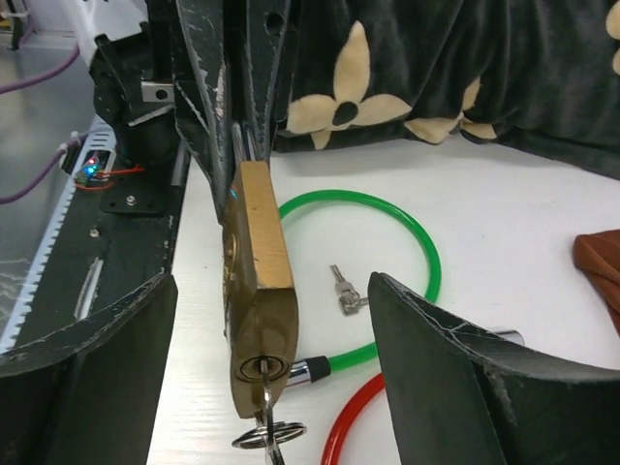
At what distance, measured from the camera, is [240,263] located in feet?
0.375

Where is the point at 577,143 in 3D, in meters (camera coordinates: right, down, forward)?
(0.358, -0.119, 0.589)

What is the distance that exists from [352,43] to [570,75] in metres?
0.270

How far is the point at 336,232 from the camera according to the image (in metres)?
0.468

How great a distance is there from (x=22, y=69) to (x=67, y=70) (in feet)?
0.208

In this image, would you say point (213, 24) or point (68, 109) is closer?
point (213, 24)

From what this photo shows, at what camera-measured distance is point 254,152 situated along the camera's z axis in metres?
0.168

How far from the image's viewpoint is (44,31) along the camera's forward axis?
0.660 meters

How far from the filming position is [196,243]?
43.2 cm

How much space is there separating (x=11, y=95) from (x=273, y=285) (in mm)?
642

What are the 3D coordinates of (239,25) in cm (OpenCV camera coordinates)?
(-2.9, -8.6, 17.2)

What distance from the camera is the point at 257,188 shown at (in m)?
0.121

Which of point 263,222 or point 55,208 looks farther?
point 55,208

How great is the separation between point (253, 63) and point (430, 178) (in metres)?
0.419

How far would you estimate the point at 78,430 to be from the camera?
0.071 m

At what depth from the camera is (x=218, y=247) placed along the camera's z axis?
432 millimetres

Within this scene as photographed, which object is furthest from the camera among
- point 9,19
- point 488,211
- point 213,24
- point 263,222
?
point 9,19
